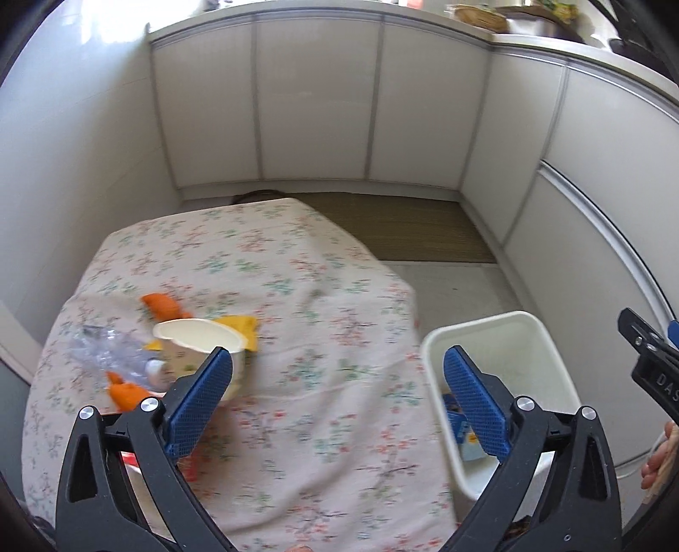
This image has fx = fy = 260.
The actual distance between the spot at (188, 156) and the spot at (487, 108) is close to 44.5in.
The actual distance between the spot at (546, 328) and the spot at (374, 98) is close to 34.0in.
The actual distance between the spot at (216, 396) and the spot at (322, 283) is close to 10.7in.
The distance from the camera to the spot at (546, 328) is 20.1in.
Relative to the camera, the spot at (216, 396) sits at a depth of 3.4in.
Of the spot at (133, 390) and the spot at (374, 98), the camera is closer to the spot at (133, 390).
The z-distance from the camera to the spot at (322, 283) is 13.9in.
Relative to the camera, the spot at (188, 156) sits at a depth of 32.1in.
